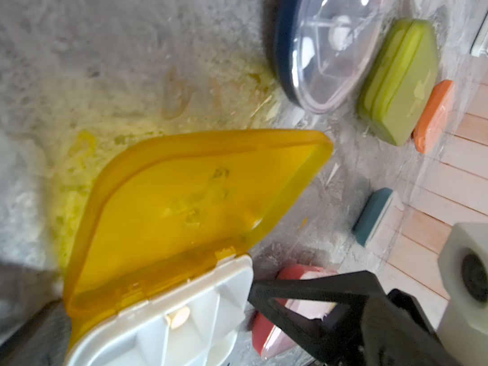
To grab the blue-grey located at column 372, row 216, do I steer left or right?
Right.
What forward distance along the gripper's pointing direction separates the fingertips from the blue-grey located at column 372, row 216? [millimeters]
187 mm.
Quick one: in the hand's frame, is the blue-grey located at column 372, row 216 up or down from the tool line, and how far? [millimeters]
Down 124 mm.
